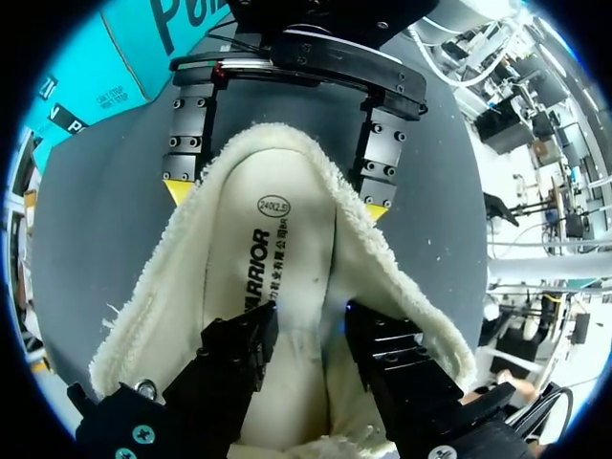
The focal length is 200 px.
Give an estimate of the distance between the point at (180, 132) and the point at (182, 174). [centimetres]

2.2

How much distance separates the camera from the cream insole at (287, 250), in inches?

4.1

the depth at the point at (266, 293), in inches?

4.3

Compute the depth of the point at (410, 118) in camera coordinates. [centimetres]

8.0

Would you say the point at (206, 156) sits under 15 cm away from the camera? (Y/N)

Y

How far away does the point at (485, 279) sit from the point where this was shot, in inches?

6.6

